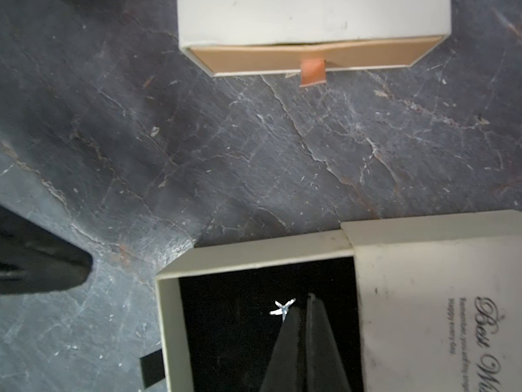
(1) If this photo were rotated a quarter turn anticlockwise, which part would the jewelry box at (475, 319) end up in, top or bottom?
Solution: top
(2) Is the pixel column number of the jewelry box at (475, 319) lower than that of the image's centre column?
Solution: no
